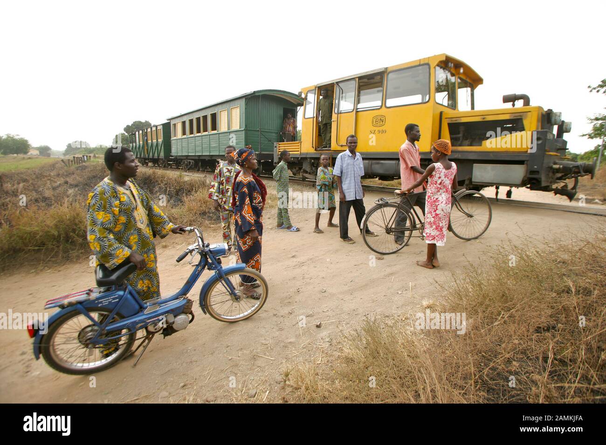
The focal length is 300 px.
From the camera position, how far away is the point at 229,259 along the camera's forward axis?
544 cm

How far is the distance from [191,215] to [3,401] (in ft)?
17.9

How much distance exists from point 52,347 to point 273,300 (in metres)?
1.94

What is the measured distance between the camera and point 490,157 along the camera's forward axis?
6.35 meters

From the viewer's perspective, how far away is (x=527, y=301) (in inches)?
86.5

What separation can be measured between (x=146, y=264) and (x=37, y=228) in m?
4.98

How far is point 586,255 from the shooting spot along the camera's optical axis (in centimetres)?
253

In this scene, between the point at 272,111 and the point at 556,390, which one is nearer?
the point at 556,390

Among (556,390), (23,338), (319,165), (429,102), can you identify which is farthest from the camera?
(319,165)

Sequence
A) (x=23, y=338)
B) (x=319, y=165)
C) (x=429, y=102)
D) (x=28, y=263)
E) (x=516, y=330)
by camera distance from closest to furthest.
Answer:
1. (x=516, y=330)
2. (x=23, y=338)
3. (x=28, y=263)
4. (x=429, y=102)
5. (x=319, y=165)

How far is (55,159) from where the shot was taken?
3148 cm

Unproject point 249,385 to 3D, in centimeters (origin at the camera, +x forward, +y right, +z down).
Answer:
(211, -38, 116)

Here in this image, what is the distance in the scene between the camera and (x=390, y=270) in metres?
3.88

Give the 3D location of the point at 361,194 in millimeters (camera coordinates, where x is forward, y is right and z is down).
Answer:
(4980, 977, -475)

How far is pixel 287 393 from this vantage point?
1979mm

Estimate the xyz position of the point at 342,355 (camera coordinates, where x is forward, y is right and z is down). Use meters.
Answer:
(2.21, 0.30, 1.00)

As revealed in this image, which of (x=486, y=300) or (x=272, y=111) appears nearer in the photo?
(x=486, y=300)

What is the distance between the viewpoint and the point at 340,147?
869cm

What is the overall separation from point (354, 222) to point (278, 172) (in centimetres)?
196

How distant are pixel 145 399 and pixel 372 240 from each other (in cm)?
364

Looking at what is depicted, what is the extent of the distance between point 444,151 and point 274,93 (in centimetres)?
1058

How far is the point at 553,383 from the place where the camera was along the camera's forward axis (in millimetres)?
1598

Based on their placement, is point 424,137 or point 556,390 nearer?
point 556,390
